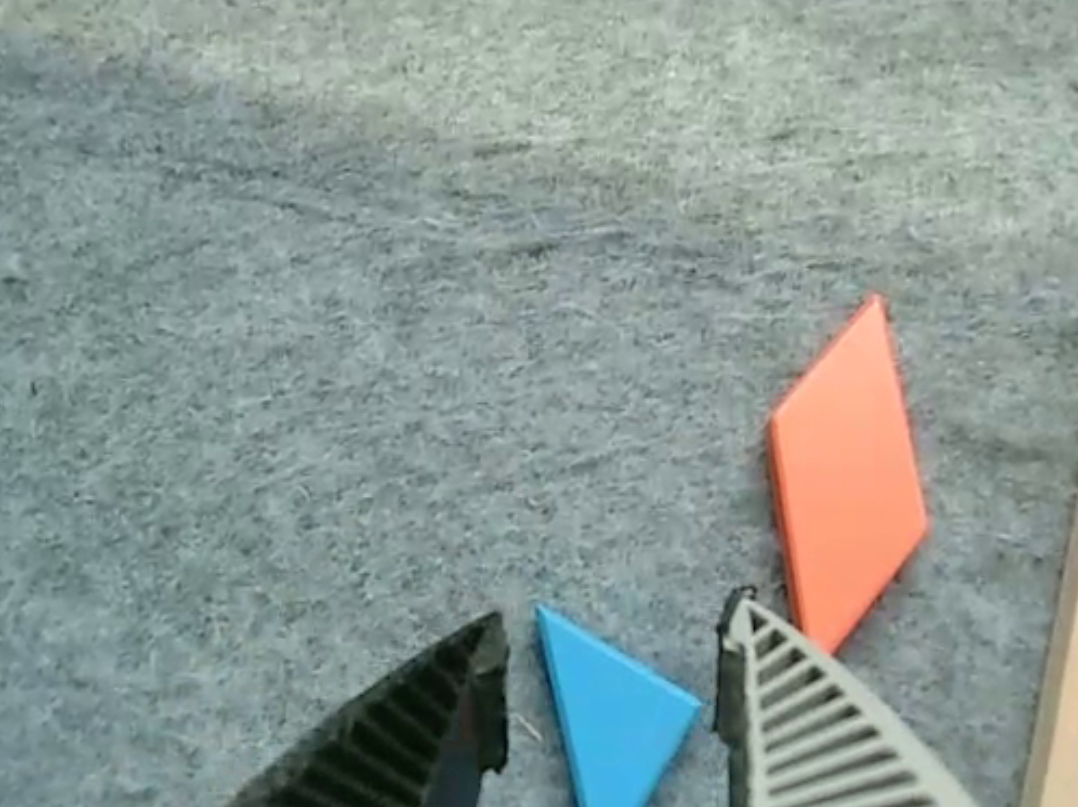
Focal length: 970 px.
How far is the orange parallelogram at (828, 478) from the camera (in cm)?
17.8
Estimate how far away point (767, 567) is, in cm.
18.3
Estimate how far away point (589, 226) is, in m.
0.205
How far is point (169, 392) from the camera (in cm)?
19.8
